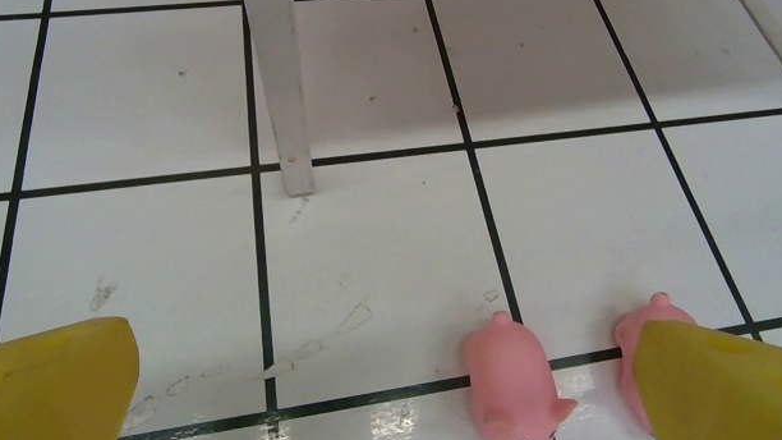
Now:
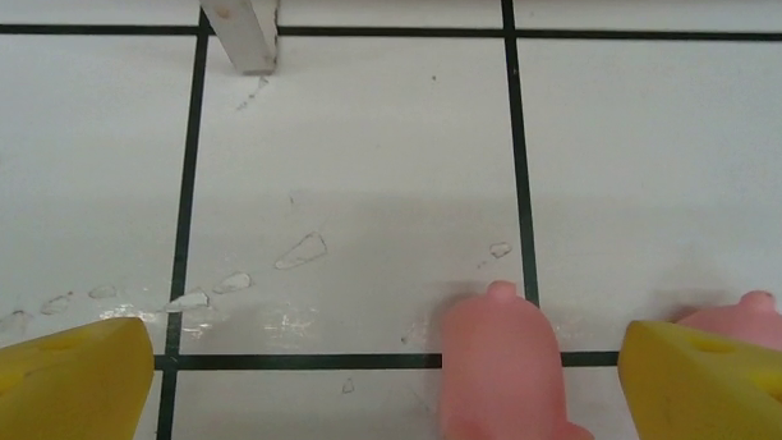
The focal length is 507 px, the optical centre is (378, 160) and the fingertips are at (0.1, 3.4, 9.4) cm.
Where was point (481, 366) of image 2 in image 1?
[498, 369]
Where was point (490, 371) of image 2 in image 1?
[504, 371]
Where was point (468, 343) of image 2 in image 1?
[486, 356]
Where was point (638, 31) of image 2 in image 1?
[551, 133]
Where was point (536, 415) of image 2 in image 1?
[538, 395]
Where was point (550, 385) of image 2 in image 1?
[544, 376]
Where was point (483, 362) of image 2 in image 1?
[499, 366]
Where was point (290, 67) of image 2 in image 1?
[322, 188]
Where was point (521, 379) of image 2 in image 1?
[525, 372]
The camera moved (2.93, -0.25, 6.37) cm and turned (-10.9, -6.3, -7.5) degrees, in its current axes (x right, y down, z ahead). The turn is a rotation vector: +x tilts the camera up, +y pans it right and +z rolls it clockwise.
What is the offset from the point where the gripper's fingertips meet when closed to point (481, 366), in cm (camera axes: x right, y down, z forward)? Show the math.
Same point in image 1: (498, 369)
Lens distortion: small
Without the rotation = (498, 369) rotated by (10.9, 6.3, 7.5) degrees = (528, 284)
Parallax in y = 284 - 366 = -82 px
Pixels from centre = 284 - 160 = 124 px
Depth = (focal length × move down - pixels from centre × move ahead) / parallax = (507 × (-0.25) - 124 × 6.37) / (-82) = (-126.75 - 789.88) / (-82) = -916.63 / (-82) = 11.2 cm
Right of the camera = (x - centre x) × depth / focal length = (481 - 378) × 11.2 / 507 = 2.3 cm
Down from the camera = (y - centre y) × depth / focal length = (366 - 160) × 11.2 / 507 = 4.6 cm
From the fingertips = (right, down, depth) - fingertips = (2.3, 4.6, 11.2) - (0.1, 3.4, 9.4) = (2.2, 1.2, 1.8) cm
Between the fingers? no
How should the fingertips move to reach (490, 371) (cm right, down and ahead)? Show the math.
Same point in image 1: (504, 371)
Lens distortion: small
Without the rotation = (504, 371) rotated by (10.9, 6.3, 7.5) degrees = (533, 287)
Parallax in y = 287 - 371 = -84 px
Pixels from centre = 287 - 160 = 127 px
Depth = (focal length × move down - pixels from centre × move ahead) / parallax = (507 × (-0.25) - 127 × 6.37) / (-84) = (-126.75 - 808.99) / (-84) = -935.74 / (-84) = 11.1 cm
Right of the camera = (x - centre x) × depth / focal length = (490 - 378) × 11.1 / 507 = 2.5 cm
Down from the camera = (y - centre y) × depth / focal length = (371 - 160) × 11.1 / 507 = 4.6 cm
From the fingertips = (right, down, depth) - fingertips = (2.5, 4.6, 11.1) - (0.1, 3.4, 9.4) = (2.4, 1.2, 1.7) cm
Between the fingers? no
